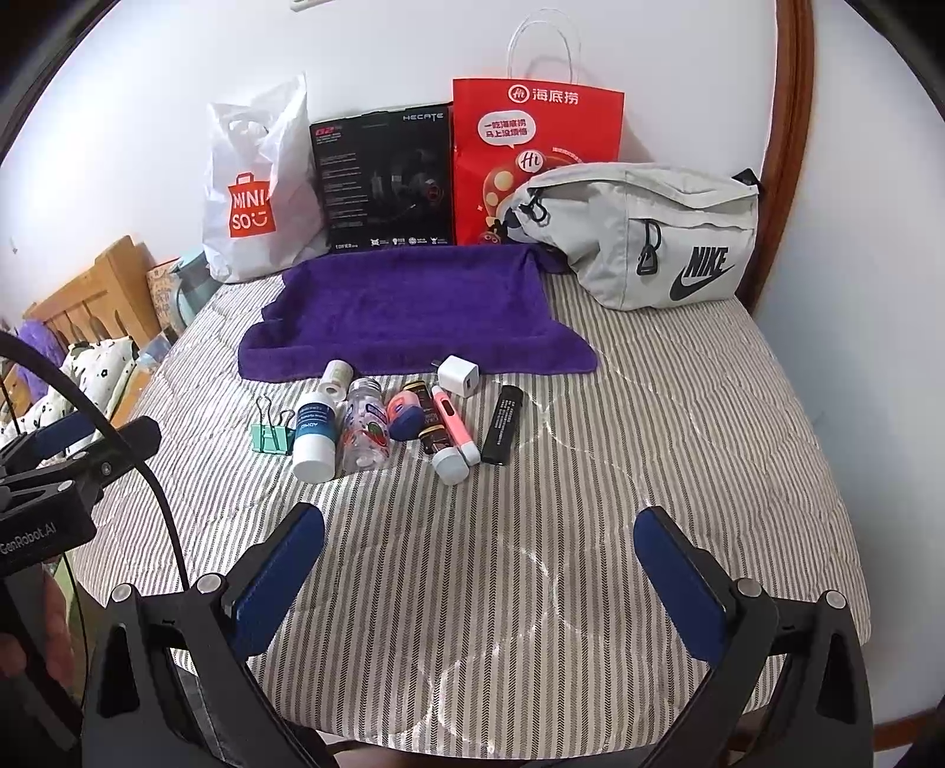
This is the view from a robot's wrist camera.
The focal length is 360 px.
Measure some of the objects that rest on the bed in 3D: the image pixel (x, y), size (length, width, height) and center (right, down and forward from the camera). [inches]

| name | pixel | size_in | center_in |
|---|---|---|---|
| white bottle | [313, 455] | [2.9, 1.5, 1.3] | [-5.1, 1.8, 11.3] |
| clear plastic bottle | [365, 438] | [3.1, 1.6, 1.4] | [-3.5, 1.2, 11.7] |

